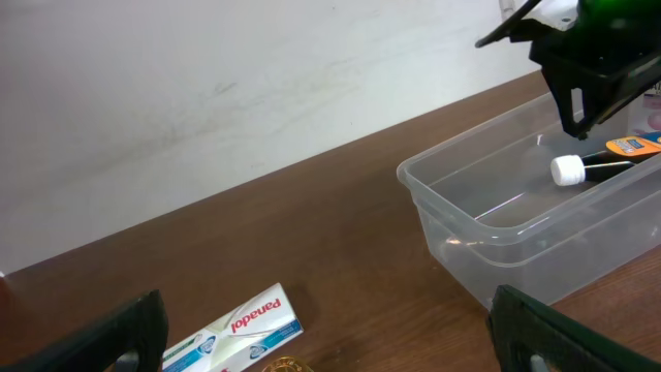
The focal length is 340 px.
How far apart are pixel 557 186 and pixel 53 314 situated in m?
0.655

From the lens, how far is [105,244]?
0.599 metres

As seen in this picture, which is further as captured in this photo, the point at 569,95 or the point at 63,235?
the point at 63,235

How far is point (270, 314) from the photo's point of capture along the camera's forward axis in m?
0.294

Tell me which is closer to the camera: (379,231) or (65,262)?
(379,231)

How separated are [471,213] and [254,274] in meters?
0.252

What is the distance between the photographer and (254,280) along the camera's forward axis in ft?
1.265

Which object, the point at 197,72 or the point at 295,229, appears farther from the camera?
the point at 197,72

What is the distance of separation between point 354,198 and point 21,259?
626 mm

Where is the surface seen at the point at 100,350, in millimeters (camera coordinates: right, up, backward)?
(-48, -34, -69)

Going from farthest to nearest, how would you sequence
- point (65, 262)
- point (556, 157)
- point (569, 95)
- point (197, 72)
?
point (65, 262) → point (197, 72) → point (556, 157) → point (569, 95)

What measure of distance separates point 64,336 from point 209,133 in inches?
13.54

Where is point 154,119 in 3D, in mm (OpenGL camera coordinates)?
(-291, 112, -548)

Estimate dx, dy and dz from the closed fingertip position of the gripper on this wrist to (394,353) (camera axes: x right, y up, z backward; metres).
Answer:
(0.049, -0.095, -0.163)

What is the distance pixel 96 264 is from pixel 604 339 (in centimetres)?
65.6

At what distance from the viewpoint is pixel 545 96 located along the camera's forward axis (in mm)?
317

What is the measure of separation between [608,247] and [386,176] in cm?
28.3

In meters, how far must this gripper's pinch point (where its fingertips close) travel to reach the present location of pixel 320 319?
0.231

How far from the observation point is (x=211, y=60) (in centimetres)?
52.8

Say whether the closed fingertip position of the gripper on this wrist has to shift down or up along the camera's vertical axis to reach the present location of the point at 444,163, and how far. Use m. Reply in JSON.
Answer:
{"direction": "up", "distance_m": 0.055}

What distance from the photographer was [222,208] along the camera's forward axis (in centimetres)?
57.1

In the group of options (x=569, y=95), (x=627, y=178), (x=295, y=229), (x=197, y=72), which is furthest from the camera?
(x=197, y=72)

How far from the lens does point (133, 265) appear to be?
502 millimetres

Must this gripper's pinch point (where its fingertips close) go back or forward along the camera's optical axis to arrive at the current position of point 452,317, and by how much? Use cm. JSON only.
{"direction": "forward", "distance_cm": 17.3}

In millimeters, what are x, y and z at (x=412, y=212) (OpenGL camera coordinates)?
(97, -30, -400)

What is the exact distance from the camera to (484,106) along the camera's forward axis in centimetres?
58.5

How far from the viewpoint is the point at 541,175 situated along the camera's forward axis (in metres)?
0.352
